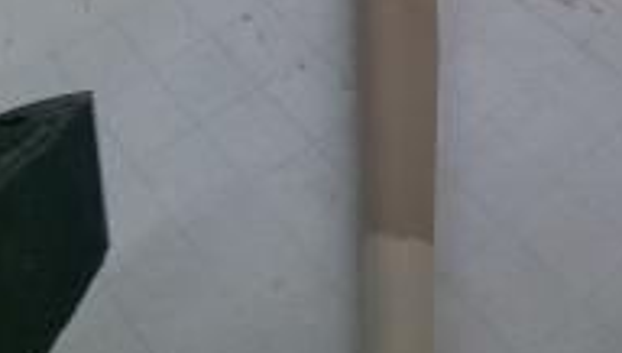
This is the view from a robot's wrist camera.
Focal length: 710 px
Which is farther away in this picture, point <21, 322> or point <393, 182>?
Point <393, 182>.
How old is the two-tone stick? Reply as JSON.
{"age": null, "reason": "The photo can't show its age."}
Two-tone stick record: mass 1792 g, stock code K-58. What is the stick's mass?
1792 g
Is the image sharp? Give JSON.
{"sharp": false, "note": "The image looks soft and somewhat blurry."}
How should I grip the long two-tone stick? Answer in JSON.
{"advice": "Close the jaws across its narrow width, from either side."}
